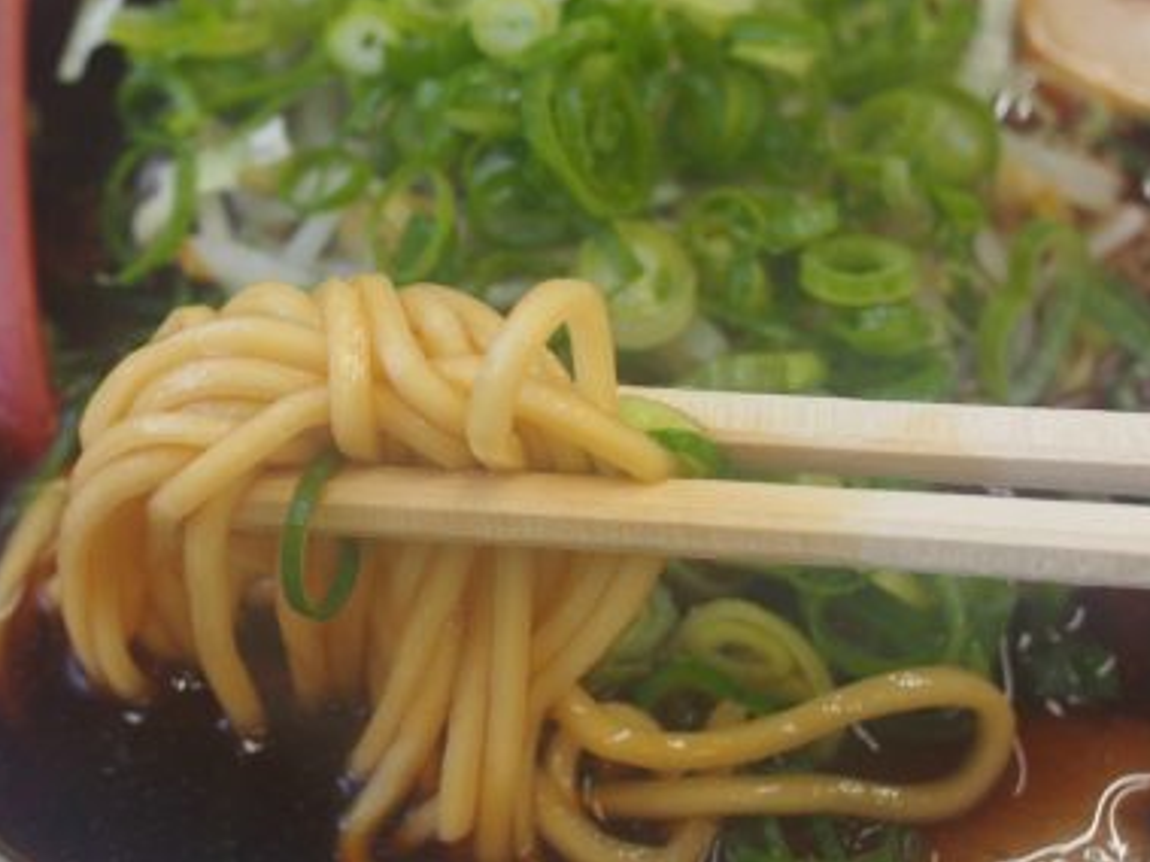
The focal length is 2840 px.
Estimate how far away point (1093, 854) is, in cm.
28.0
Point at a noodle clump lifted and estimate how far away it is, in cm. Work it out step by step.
Location: (429, 605)
Opposite edges: (101, 396), (948, 814)
Size in pixels = √((948 − 101)² + (814 − 396)²) = 945 px
Real size ≈ 9.2 cm
Distance from the camera = focal length × real size / size in pixels = 2840 × 9.2 / 945 = 27.6 cm
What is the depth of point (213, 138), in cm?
33.5
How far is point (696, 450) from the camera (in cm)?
26.2
